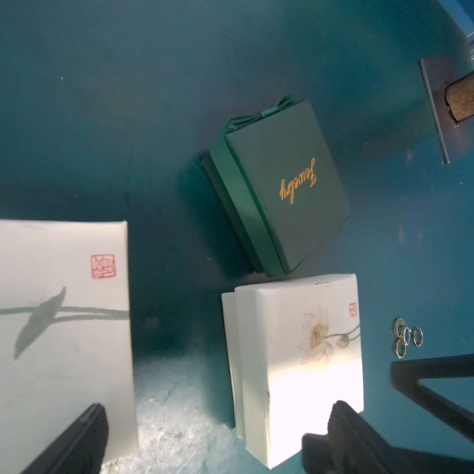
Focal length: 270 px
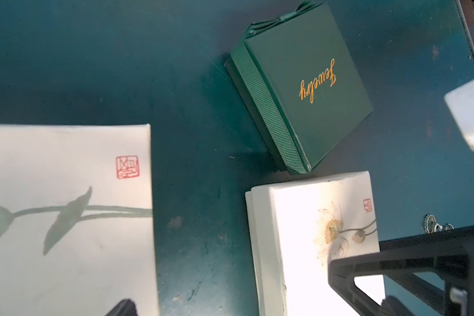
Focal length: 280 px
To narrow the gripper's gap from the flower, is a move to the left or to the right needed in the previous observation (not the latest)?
right

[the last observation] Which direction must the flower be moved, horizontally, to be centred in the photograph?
left

